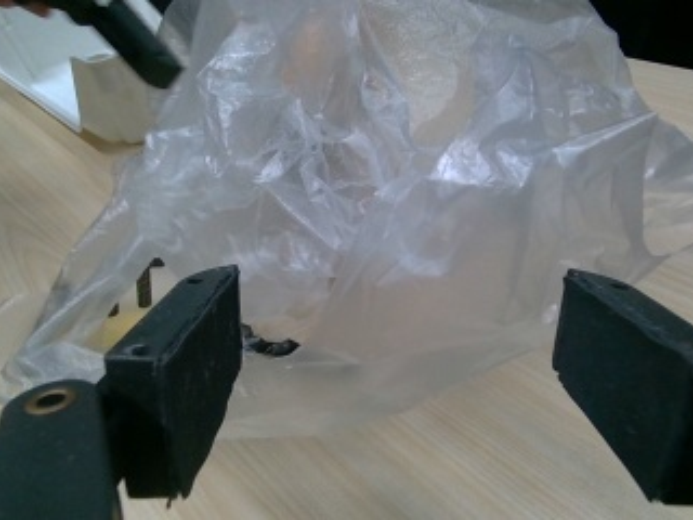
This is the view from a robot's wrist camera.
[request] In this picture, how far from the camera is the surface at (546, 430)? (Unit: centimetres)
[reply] 19.7cm
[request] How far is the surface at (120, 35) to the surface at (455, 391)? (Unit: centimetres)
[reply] 23.0cm
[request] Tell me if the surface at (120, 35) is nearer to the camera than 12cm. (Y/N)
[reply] N
